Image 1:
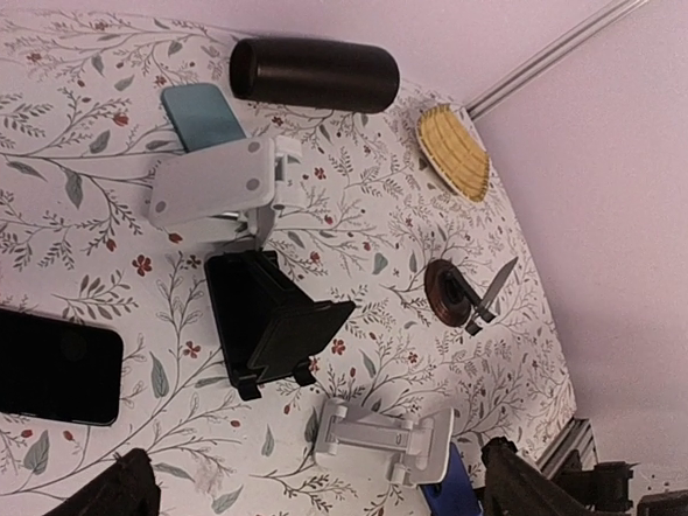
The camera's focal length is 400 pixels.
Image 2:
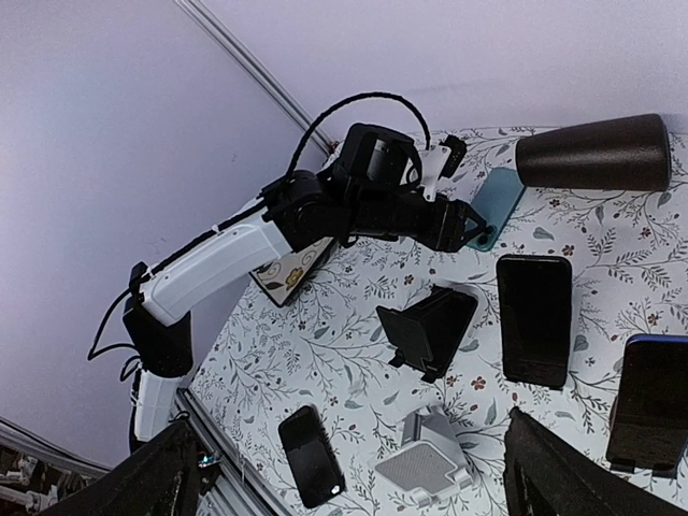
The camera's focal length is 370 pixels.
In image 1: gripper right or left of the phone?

right

